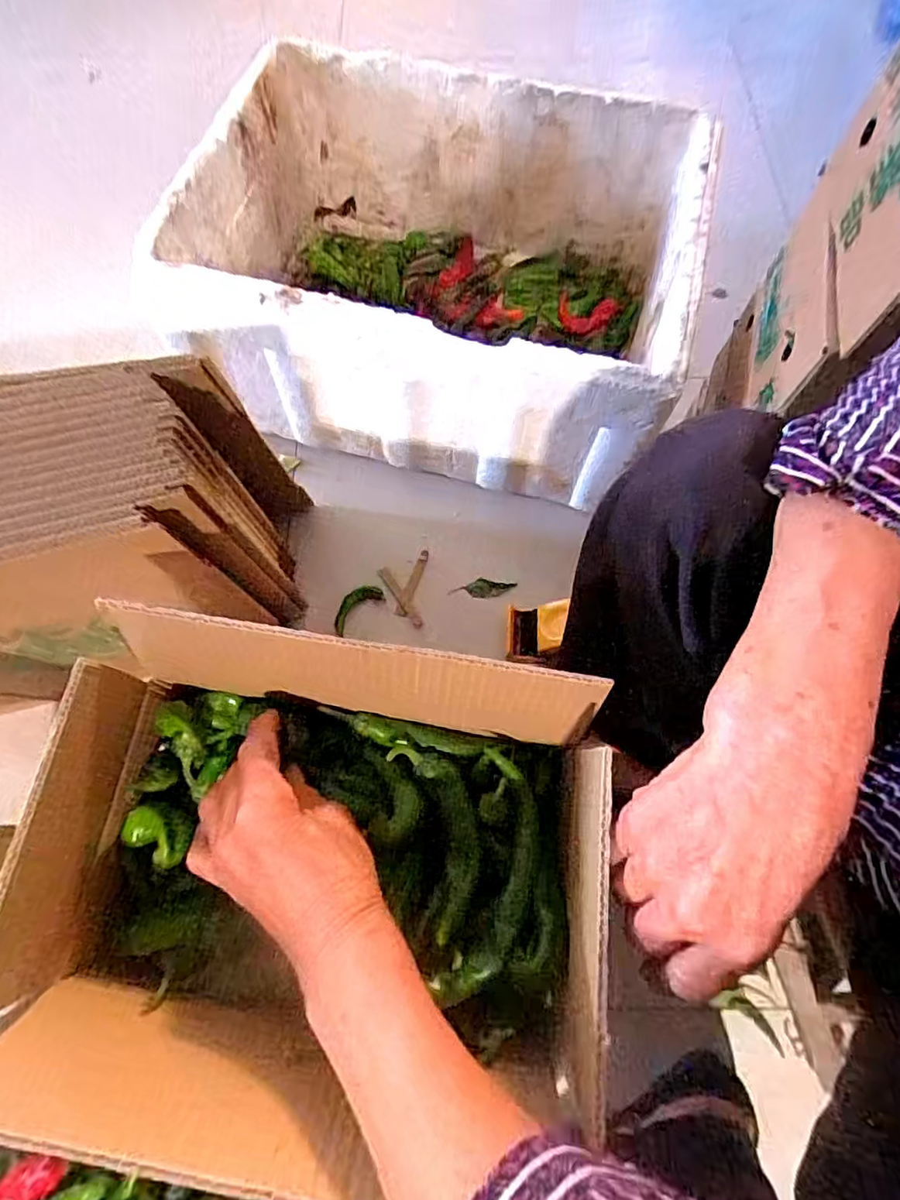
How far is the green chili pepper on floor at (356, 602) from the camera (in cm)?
69.0
